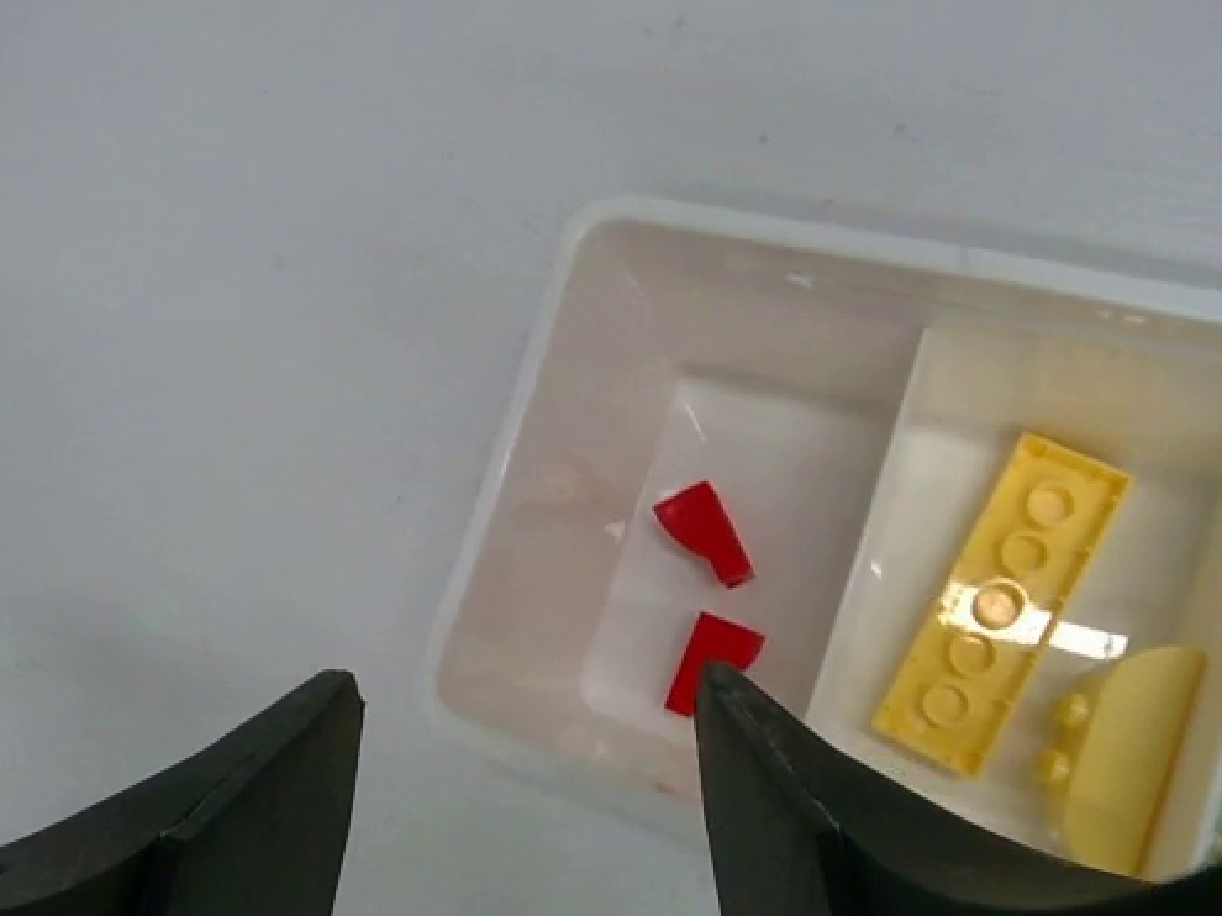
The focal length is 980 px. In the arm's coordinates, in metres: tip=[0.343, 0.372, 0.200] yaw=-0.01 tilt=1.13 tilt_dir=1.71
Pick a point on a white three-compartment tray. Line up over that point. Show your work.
White three-compartment tray: pixel (847, 376)
Spot straight below the gripper: (704, 742)
Gap right in the picture ~ 0.052 m
Gap up in the picture ~ 0.103 m
Picture right, in the arm's axes = (cos(yaw), sin(yaw)) = (cos(-0.01), sin(-0.01)) = (1.000, -0.010)
Picture up, in the arm's axes = (-sin(yaw), cos(yaw)) = (0.010, 1.000)
Move = gap right * picture right + gap up * picture up = 0.052 * (1.000, -0.010) + 0.103 * (0.010, 1.000) = (0.053, 0.102) m
Target = tip + move = (0.343, 0.372) + (0.053, 0.102) = (0.396, 0.474) m
Distance to move = sqrt(0.053**2 + 0.102**2) = 0.115 m
Lined up already (within 0.02 m)? 0.115 >= 0.02, so no
